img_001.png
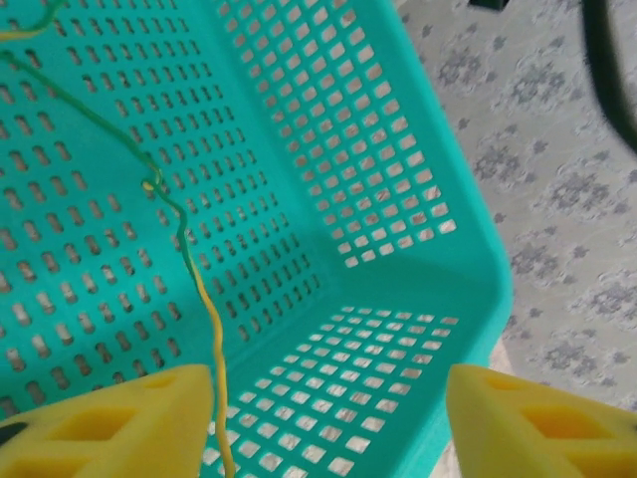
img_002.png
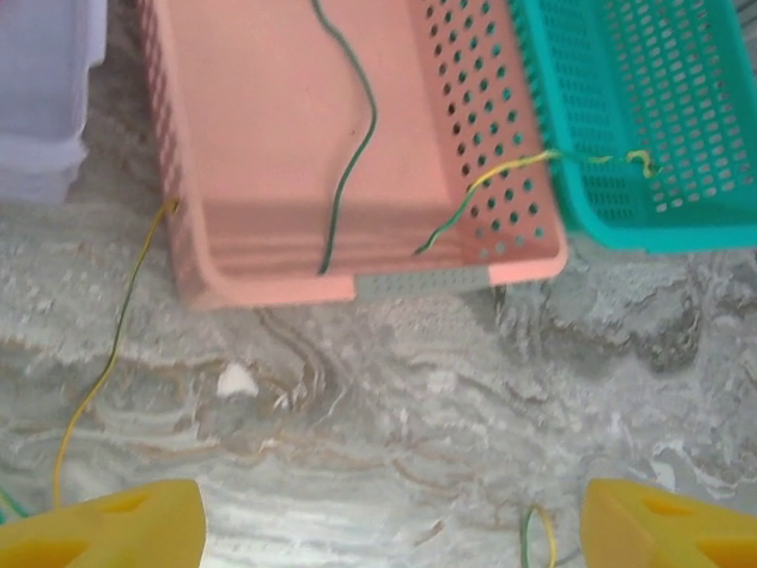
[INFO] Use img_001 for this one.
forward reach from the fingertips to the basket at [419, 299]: 11.6 cm
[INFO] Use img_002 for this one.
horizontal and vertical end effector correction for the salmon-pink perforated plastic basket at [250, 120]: 8.2 cm to the left, then 3.0 cm up
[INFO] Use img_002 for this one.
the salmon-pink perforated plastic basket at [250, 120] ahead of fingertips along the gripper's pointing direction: 26.6 cm
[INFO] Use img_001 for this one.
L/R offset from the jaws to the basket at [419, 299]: 5.2 cm to the right
